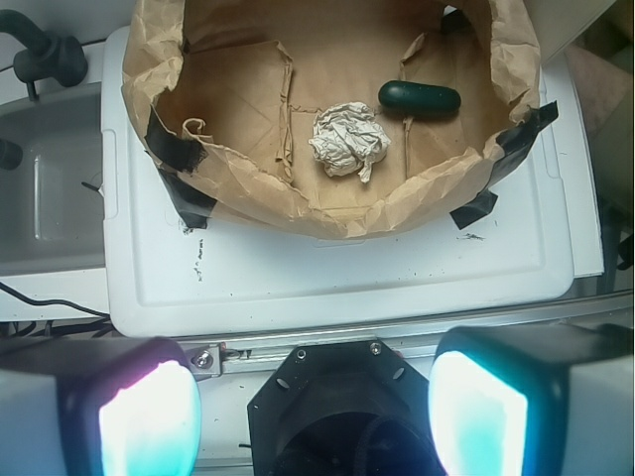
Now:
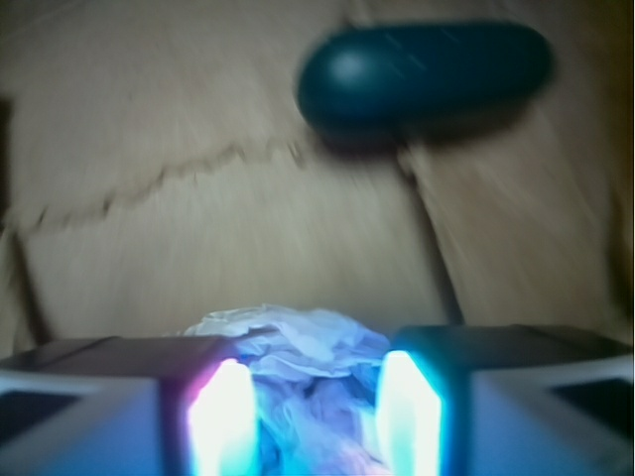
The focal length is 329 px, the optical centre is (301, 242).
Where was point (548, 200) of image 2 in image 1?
[451, 149]
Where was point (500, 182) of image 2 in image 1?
[435, 139]
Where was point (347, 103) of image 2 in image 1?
[390, 99]
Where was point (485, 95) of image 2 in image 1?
[429, 107]
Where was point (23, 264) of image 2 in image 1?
[289, 118]
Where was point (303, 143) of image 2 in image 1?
[376, 109]
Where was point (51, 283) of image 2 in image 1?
[295, 125]
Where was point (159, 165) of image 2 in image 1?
[334, 103]
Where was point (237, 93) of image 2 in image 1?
[362, 89]
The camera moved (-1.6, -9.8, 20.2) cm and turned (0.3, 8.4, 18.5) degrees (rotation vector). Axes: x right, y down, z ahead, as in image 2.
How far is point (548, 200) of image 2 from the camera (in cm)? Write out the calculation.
Match in image 1: (451, 149)
Lens distortion: too large to triangulate
Estimated depth ≈ 9.3 cm
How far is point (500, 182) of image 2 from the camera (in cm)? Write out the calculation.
Match in image 1: (435, 139)
Lens distortion: small
Corrected for the turn = (435, 139) rotated by (-0.3, -8.4, -18.5) degrees = (345, 117)
Shift in x = 345 − 500 = -155 px
Pixels from centre = 345 − 301 = 44 px
Depth = (focal length × move right − pixels from centre × move ahead) ÷ shift = (329 × (-1.6) − 44 × 20.2) ÷ (-155) = (-526.4 − 888.8) ÷ (-155) = -1415.2 ÷ (-155) = 9.1 cm
